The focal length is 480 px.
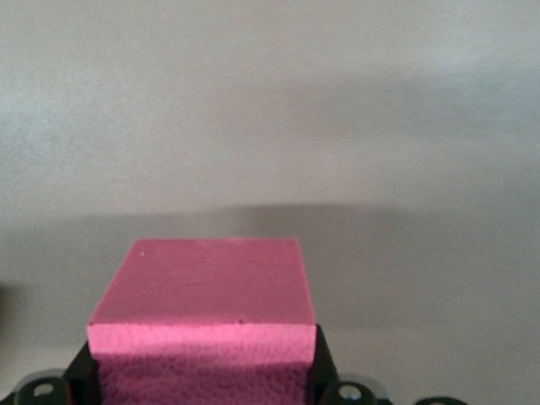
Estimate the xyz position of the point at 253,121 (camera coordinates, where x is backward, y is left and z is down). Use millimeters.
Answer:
(-244, 8, -41)

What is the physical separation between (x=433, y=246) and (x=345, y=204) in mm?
53

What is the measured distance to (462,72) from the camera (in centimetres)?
24.4

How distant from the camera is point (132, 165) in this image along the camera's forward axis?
24.5cm

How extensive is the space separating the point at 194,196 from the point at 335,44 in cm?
10.5

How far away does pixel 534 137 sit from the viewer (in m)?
0.252

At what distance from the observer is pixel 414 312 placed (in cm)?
26.8

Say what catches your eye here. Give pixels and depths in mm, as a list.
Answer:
- deep pink-red cube (201,300): 142 mm

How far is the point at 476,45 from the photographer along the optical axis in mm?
242

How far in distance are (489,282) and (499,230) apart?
1.14 inches

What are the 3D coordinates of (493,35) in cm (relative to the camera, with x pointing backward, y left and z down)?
(-24.1, -11.1, -8.3)

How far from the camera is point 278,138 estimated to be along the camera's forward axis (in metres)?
0.246

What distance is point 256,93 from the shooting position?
241 mm

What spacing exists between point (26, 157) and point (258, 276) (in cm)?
15.6

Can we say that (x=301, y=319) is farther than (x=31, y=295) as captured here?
No

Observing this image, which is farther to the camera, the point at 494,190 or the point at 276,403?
the point at 494,190

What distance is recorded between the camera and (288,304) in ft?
0.457
